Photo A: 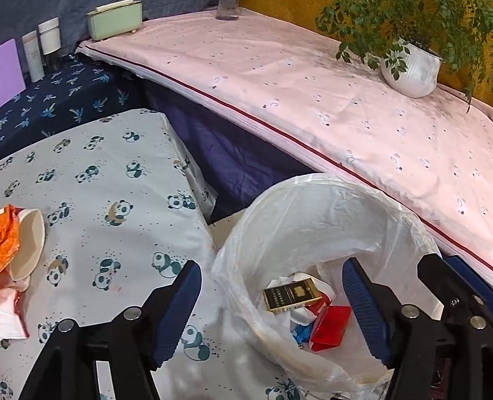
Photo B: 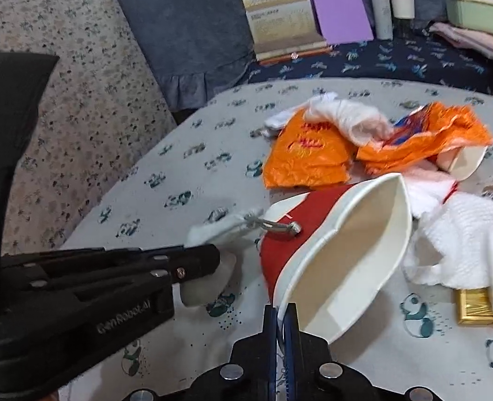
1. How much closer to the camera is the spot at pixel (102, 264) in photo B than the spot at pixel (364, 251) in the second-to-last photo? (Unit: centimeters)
20.2 centimeters
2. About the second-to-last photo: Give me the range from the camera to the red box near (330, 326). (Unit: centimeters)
approximately 37.6 centimeters
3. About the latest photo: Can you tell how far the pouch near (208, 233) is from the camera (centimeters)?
approximately 18.5 centimeters
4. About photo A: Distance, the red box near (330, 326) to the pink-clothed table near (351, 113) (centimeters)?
approximately 37.2 centimeters
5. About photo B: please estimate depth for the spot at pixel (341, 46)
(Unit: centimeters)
approximately 75.8 centimeters
